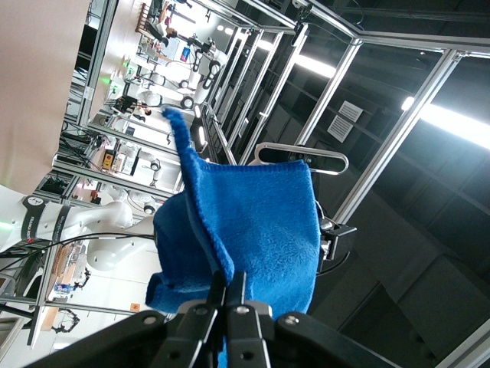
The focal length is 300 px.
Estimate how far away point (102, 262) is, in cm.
90.5
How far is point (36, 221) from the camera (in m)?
0.860
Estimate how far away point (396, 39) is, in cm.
116.1
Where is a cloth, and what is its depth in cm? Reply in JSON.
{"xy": [247, 218], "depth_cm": 17.2}
